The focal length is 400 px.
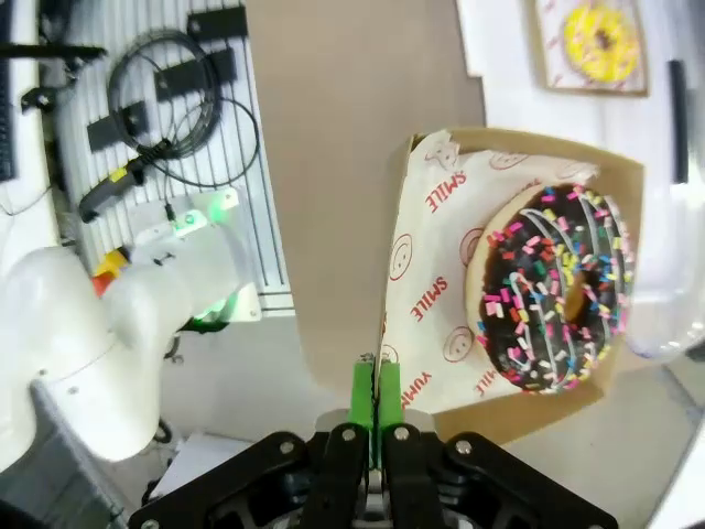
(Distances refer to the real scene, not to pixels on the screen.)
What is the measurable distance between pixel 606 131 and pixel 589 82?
61mm

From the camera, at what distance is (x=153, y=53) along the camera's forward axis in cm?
55.3

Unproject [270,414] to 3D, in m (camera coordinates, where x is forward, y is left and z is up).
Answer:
(1.824, 0.402, -0.687)

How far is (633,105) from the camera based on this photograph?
1.174 ft

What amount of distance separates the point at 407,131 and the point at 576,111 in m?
0.200

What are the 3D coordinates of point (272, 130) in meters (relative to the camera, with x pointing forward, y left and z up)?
(0.445, 0.095, 0.169)

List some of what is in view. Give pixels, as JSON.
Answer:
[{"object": "sprinkled donut", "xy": [551, 288]}, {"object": "brown cardboard tray", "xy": [521, 147]}]

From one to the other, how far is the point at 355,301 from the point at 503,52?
0.350 metres

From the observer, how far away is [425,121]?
41.7 centimetres

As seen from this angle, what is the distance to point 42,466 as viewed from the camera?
183.5cm

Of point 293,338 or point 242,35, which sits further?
point 293,338

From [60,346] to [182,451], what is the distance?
1.881m

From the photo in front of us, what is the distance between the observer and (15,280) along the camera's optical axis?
0.928 ft

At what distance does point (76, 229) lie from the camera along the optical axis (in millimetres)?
698

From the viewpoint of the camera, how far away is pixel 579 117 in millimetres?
378

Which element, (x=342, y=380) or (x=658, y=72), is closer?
(x=658, y=72)

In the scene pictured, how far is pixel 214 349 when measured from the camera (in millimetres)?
1720
